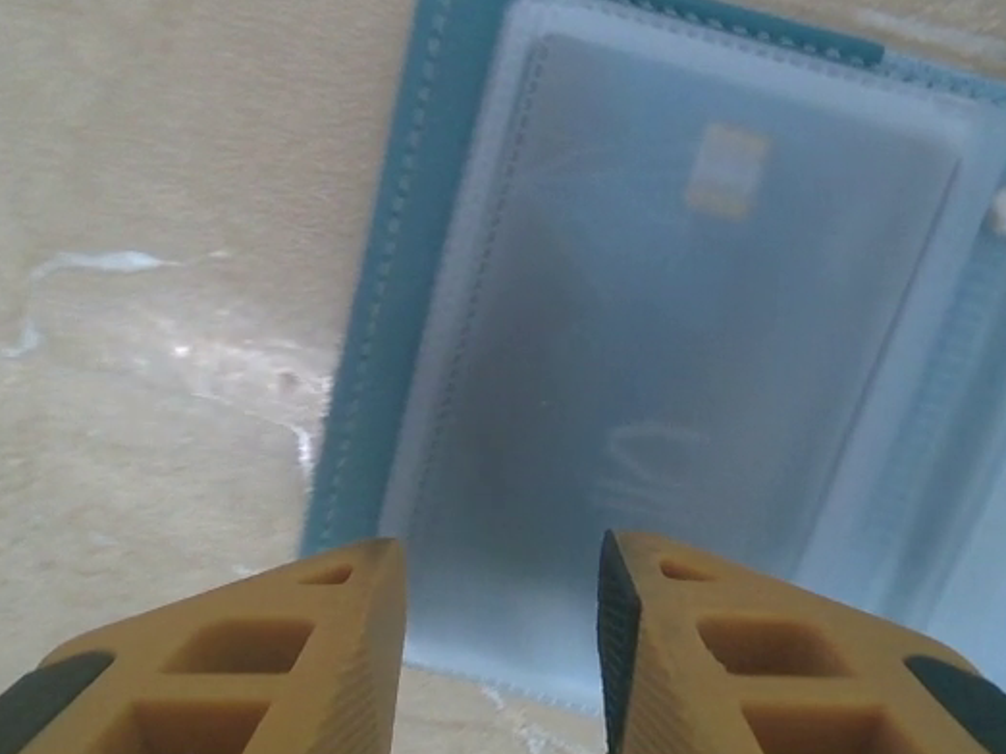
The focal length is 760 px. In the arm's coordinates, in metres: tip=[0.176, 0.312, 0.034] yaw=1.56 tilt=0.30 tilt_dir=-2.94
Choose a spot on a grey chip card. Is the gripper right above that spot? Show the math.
Grey chip card: at (700, 323)
Where the gripper would land: (514, 520)
Error right in the image ~ 0.025 m
Error up in the image ~ 0.028 m
Image right, in the arm's axes = (cos(yaw), sin(yaw)) = (cos(1.56), sin(1.56)) = (0.011, 1.000)
Image up, in the arm's axes = (-sin(yaw), cos(yaw)) = (-1.000, 0.011)
Move = error right * image right + error up * image up = 0.025 * (0.011, 1.000) + 0.028 * (-1.000, 0.011) = (-0.028, 0.025) m
Goal = tip + move = (0.176, 0.312) + (-0.028, 0.025) = (0.148, 0.337) m
Distance to move = sqrt((-0.028)**2 + 0.025**2) = 0.038 m
Lined up (within 0.02 m)? 0.038 >= 0.02, so no
